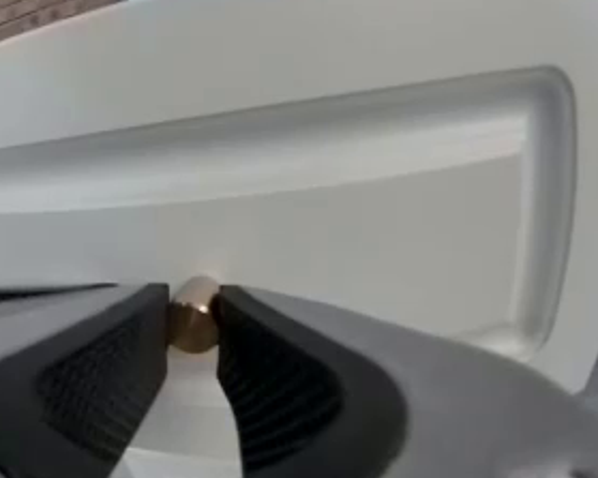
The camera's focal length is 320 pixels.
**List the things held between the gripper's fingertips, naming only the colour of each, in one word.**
Copper

**camera to the point located at x=256, y=174 distance pls
Tell me briefly.**
4.3 in.

**What's the length of the vector from the point at x=491, y=163 to the point located at x=256, y=174? Tell me briefly.**
Just about 3.5 in.

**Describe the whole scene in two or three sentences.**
A gripper with two dark, ridged fingertips is pinching a small, shiny copper-coloured piece. Behind it is a smooth, pale surface with a recessed panel that has rounded corners. A bit of brick-like pattern shows in the top left corner.

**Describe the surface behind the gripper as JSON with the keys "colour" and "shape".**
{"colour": "white or pale grey", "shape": "smooth, with a recessed panel that has rounded corners"}

